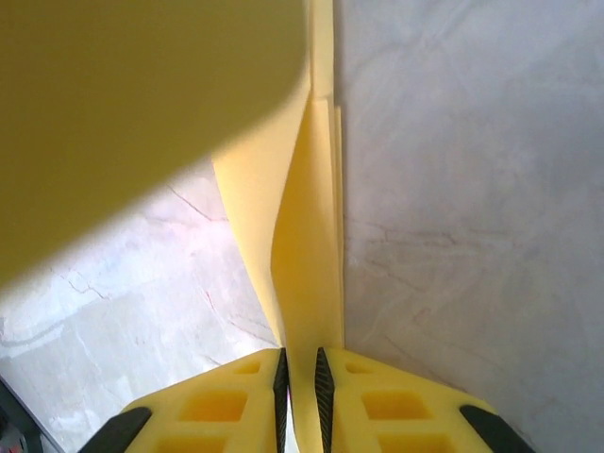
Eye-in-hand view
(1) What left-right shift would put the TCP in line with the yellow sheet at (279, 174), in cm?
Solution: 0.6 cm left, roughly.
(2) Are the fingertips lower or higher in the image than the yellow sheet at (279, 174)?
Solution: In the image, the fingertips appear lower than the yellow sheet at (279, 174).
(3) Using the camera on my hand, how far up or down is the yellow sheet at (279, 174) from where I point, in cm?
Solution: 4.6 cm up relative to the gripper axis.
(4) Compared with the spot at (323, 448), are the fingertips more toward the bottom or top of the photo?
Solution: The fingertips are closer to the top edge than the spot at (323, 448).
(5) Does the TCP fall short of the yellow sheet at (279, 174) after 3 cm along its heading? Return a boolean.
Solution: false
